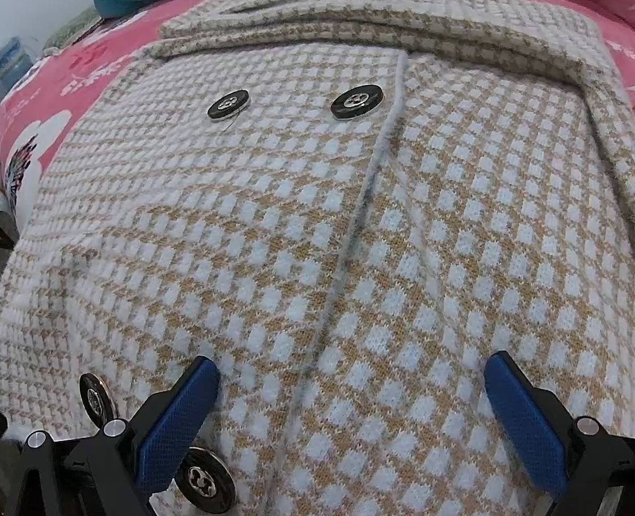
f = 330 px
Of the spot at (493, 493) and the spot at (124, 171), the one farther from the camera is the spot at (124, 171).
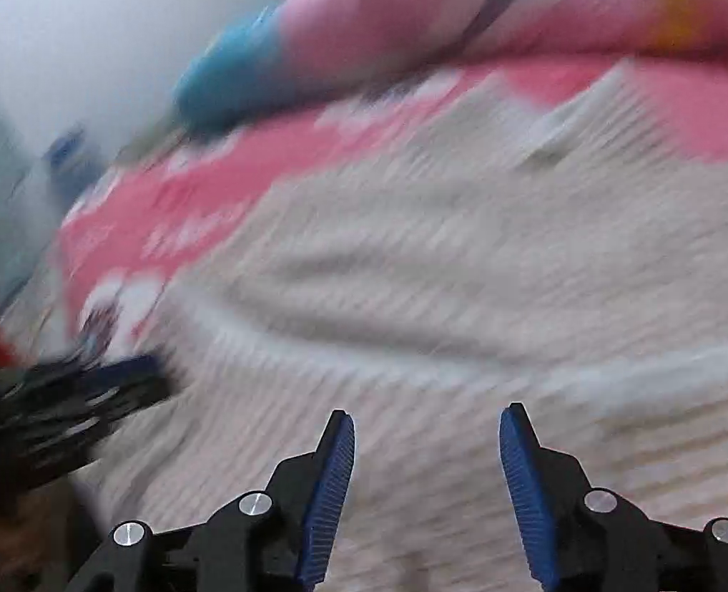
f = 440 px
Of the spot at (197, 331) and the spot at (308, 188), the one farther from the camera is the spot at (308, 188).
